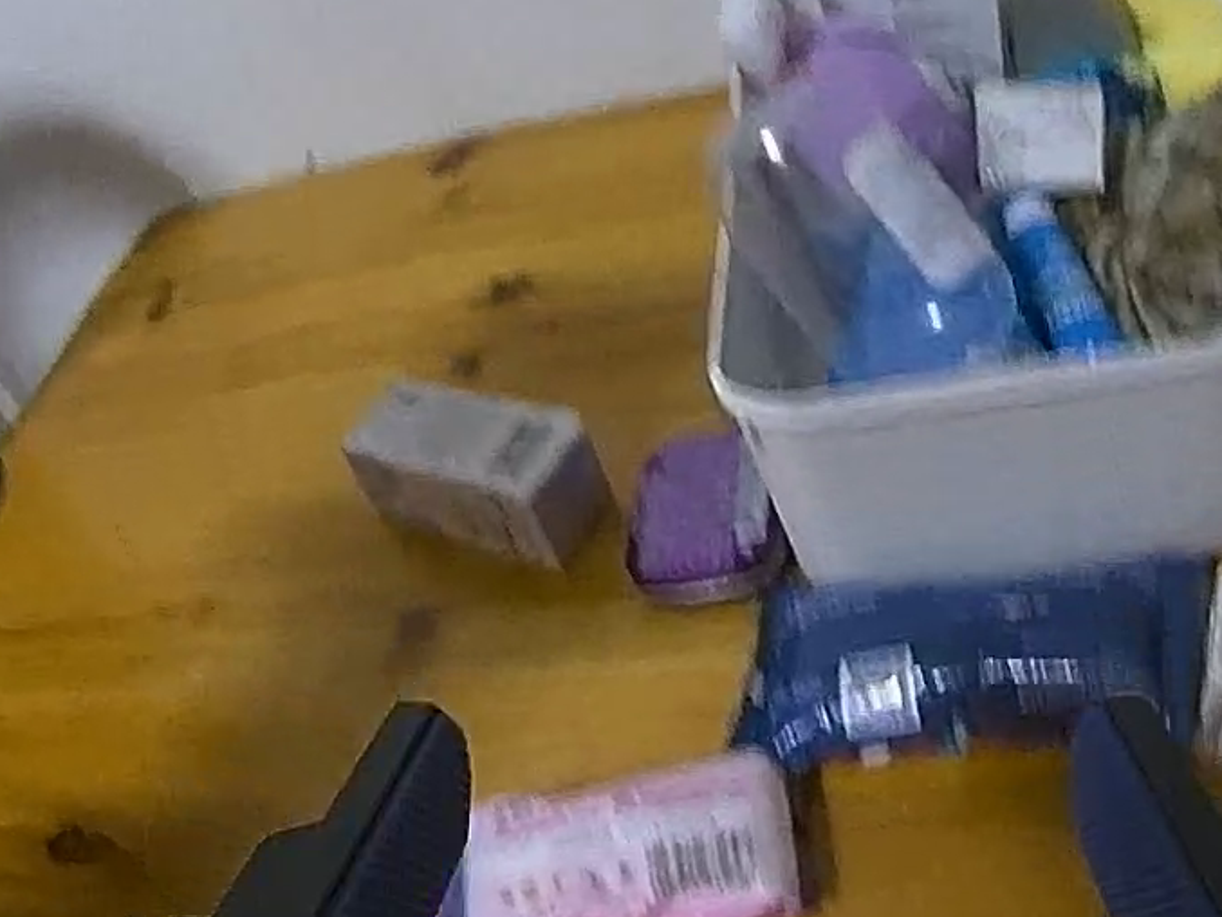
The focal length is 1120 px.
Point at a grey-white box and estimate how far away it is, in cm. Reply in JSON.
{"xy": [484, 495], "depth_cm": 34.7}
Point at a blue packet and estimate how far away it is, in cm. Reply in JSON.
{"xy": [939, 663], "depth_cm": 26.8}
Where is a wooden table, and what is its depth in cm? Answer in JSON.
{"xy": [183, 600], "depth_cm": 37.8}
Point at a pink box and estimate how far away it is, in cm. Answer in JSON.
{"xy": [634, 861], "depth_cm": 24.9}
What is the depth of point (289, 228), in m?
0.567
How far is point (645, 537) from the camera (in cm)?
34.0
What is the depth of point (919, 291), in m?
0.326
